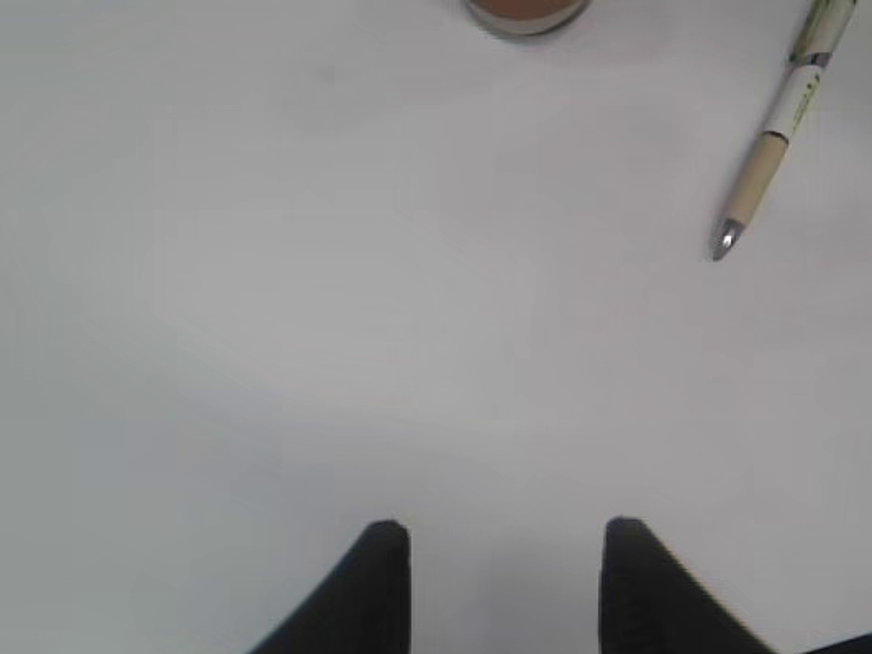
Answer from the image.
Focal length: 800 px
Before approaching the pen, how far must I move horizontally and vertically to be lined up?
10.3 cm to the right; 2.9 cm up

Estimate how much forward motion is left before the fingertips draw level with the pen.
22.6 cm

